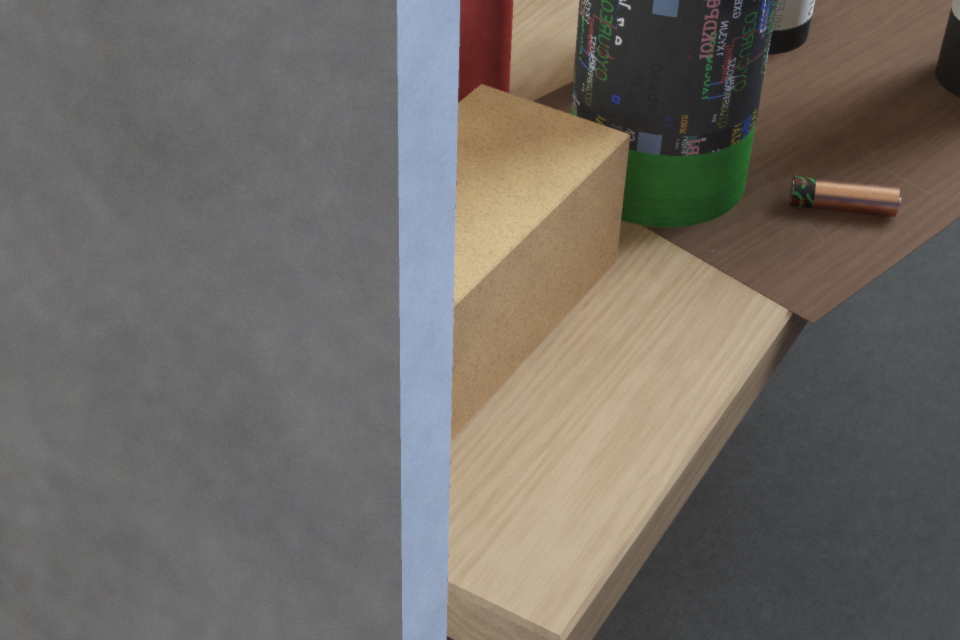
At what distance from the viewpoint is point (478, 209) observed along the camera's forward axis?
585mm

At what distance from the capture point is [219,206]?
11.54 inches

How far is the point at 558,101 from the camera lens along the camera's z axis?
0.782 meters

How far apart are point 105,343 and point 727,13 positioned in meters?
0.371

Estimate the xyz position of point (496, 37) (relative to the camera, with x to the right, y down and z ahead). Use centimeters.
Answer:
(0.8, -13.9, 72.9)

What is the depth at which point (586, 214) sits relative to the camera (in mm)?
620

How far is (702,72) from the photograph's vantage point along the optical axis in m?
0.644

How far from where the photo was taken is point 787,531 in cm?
155.8

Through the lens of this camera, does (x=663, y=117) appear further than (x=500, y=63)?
No

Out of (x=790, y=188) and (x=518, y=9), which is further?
(x=518, y=9)

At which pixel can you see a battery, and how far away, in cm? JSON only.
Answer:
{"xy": [844, 196], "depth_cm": 70.1}

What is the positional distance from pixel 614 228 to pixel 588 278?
2.6 cm

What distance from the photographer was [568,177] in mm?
604

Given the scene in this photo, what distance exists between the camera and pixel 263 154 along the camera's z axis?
278 mm

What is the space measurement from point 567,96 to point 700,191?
0.128 meters

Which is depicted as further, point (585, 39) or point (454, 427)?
point (585, 39)

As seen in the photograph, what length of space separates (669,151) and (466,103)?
0.316ft

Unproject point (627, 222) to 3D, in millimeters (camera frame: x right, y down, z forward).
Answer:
(70, -46, 699)
